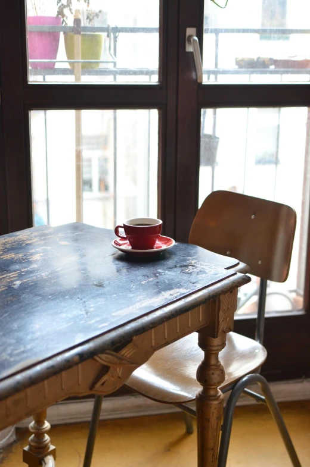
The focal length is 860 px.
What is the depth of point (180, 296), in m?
2.048
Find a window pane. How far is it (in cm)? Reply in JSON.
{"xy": [262, 175], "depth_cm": 310.1}
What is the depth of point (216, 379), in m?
2.235
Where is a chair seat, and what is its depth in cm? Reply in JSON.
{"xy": [184, 366], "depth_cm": 248.9}
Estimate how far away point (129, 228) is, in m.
2.285
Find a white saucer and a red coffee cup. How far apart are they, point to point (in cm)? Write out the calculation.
White saucer: at (154, 250), depth ~ 227.9 cm
Red coffee cup: at (140, 232), depth ~ 227.9 cm
Gap in the image plane ~ 6.1 cm
Depth gap = 227.9 - 227.9 = 0.0 cm
Total distance = sqrt(gap in the image plane**2 + depth gap**2) = sqrt(6.1**2 + 0.0**2) = 6.1 cm
